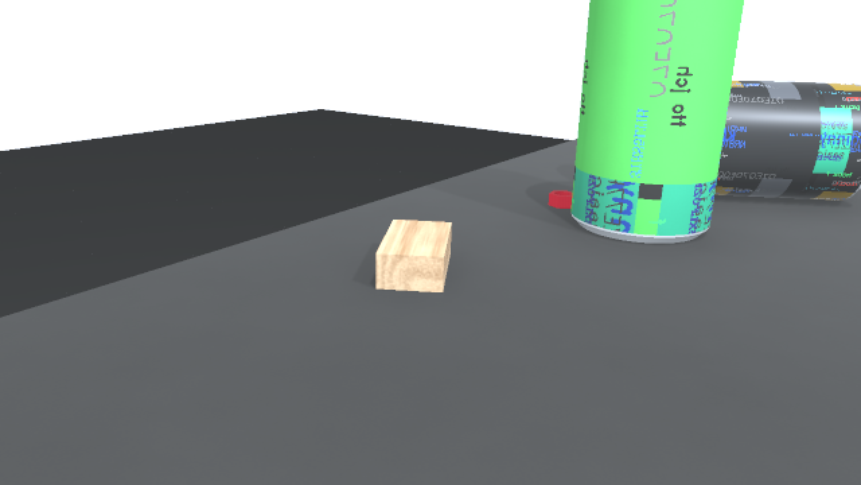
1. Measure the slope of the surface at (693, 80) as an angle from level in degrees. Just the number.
90
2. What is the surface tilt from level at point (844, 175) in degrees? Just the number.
66
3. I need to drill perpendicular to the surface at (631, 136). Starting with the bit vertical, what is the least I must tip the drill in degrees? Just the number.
90
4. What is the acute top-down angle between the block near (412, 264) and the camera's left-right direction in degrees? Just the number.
85
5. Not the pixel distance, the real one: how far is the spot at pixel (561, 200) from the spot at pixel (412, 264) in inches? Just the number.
5.7
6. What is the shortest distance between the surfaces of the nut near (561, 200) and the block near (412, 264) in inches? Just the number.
3.9
